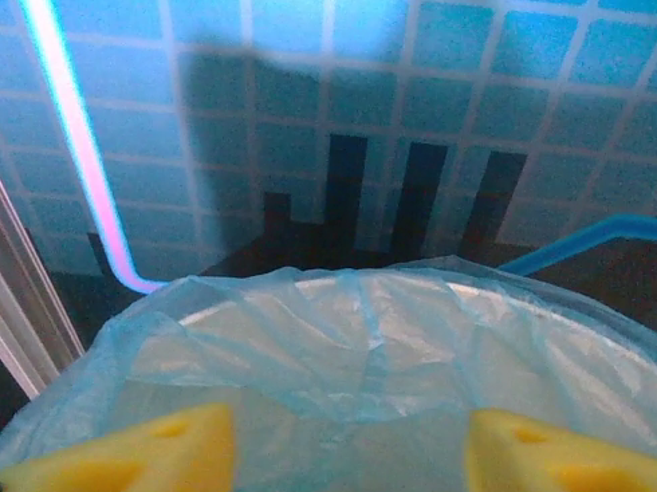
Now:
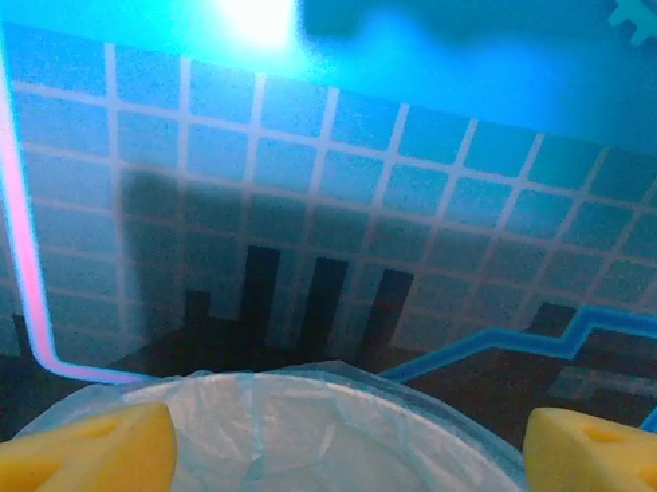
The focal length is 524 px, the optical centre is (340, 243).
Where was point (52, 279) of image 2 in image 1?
[120, 191]
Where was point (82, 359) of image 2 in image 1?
[163, 276]
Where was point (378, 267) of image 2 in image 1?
[483, 149]
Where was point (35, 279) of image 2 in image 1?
[103, 193]
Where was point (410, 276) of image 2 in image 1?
[523, 158]
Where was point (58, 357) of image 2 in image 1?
[139, 275]
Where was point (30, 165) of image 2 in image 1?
[78, 59]
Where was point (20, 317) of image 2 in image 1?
[95, 235]
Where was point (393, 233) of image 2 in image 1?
[503, 105]
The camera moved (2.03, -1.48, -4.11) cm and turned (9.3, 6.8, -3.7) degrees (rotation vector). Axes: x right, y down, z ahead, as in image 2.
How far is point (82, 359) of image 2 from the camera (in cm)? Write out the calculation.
Match in image 1: (163, 276)
Lens distortion: small
Without the rotation = (163, 276) rotated by (-9.3, -6.8, 3.7) degrees = (81, 352)
Parallax in y = 352 - 359 = -7 px, too small to triangulate
Depth ≈ 38.5 cm
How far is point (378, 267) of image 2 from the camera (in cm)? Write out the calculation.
Match in image 1: (483, 149)
Lens distortion: small
Without the rotation = (483, 149) rotated by (-9.3, -6.8, 3.7) degrees = (419, 243)
Parallax in x = 419 - 378 = 41 px
Pixels from centre = 419 - 340 = 79 px
Depth = (focal length × move right - pixels from centre × move ahead) / parallax = (524 × 2.03 - 79 × (-4.11)) / 41 = (1063.72 - (-324.69)) / 41 = 1388.41 / 41 = 33.9 cm
